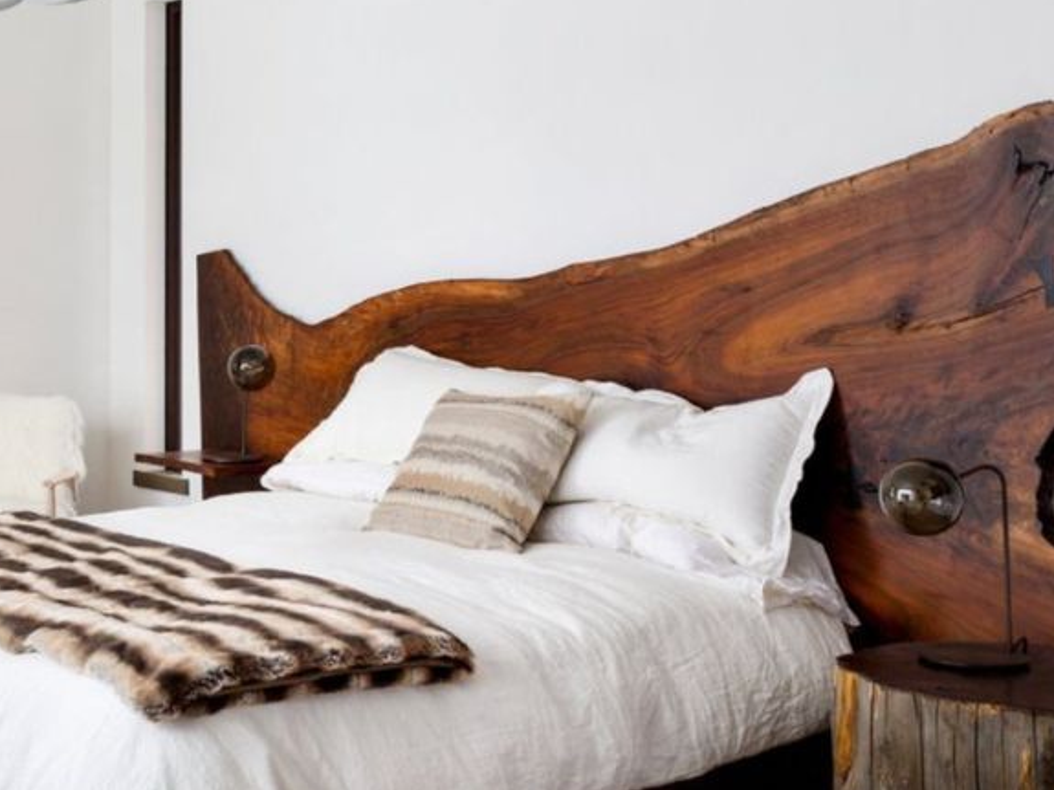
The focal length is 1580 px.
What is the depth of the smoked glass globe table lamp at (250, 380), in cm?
492.6
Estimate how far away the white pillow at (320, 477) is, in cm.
419.5
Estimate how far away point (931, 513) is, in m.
2.822
